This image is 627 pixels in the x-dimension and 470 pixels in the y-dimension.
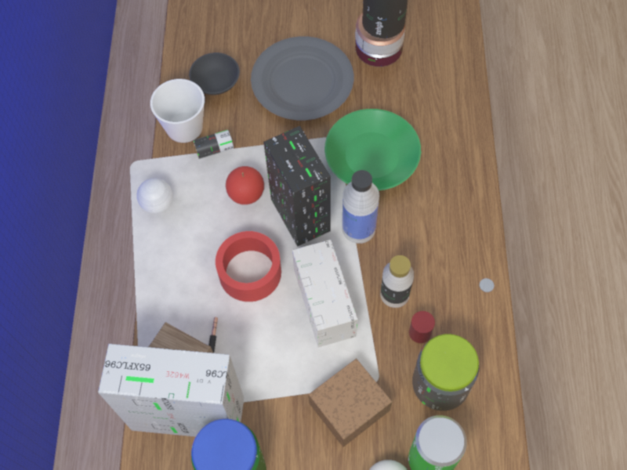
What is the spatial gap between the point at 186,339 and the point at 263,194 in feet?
0.990

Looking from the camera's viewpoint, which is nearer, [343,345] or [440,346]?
[440,346]

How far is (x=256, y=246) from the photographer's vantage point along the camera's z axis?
1333mm

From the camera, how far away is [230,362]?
108.3cm

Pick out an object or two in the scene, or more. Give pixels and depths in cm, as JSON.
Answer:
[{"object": "plate", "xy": [302, 77], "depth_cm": 149.6}]

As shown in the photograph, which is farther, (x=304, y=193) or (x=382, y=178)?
(x=382, y=178)

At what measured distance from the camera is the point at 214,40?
1.542m

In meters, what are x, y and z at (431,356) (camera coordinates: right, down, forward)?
(0.161, 0.166, 1.157)

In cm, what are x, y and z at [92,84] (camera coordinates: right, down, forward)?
(-58.8, -40.1, 225.5)

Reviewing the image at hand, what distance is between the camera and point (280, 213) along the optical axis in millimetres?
1366

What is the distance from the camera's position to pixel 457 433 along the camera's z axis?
1.096 m

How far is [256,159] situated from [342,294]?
12.56 inches

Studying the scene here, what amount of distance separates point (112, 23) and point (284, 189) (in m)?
1.456

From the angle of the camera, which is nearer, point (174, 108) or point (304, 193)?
point (304, 193)

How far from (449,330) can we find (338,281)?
0.192 metres

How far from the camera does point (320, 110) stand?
145.4cm

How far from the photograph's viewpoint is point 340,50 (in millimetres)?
1508

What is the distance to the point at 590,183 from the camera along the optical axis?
2225 millimetres
